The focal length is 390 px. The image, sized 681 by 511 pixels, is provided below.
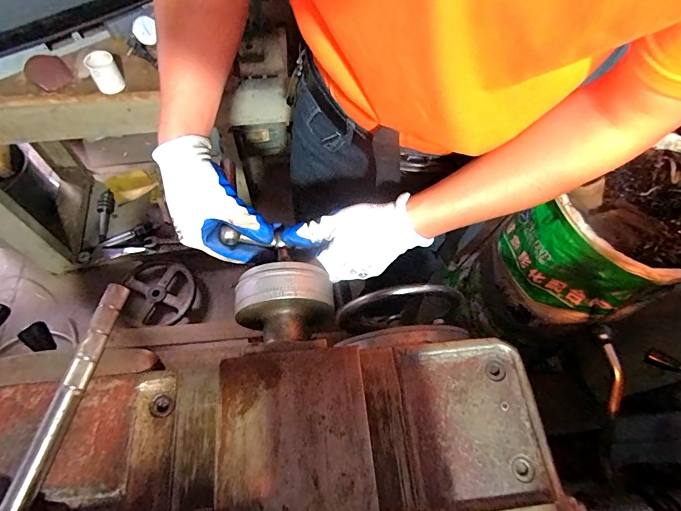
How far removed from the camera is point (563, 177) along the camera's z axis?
361 millimetres

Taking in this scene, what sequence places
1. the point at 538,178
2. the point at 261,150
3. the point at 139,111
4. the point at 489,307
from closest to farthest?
the point at 538,178 → the point at 139,111 → the point at 489,307 → the point at 261,150

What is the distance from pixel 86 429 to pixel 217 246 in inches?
7.64

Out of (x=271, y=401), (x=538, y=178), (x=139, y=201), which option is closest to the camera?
(x=271, y=401)

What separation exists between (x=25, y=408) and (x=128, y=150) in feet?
5.297

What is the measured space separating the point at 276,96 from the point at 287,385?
2.532 feet

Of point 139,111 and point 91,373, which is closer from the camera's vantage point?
point 91,373

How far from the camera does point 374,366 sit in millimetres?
366

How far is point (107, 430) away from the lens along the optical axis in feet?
1.098

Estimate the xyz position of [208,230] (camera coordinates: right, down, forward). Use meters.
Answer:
(-0.133, -0.026, 0.392)

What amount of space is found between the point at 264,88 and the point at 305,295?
70.9 cm

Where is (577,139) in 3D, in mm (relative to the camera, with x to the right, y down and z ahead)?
(210, -103, 347)

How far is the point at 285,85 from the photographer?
3.026ft

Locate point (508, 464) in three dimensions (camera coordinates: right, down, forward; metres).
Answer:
(0.148, 0.184, 0.344)

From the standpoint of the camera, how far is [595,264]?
82.1 centimetres

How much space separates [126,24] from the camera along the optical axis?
35.84 inches

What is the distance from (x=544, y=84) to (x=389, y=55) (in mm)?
158

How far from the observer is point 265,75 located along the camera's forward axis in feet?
2.942

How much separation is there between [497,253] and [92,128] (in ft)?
3.483

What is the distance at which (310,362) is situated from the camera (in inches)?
13.62

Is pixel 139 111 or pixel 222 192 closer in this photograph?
pixel 222 192

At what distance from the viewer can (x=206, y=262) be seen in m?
1.448

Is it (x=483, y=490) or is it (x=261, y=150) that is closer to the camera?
(x=483, y=490)
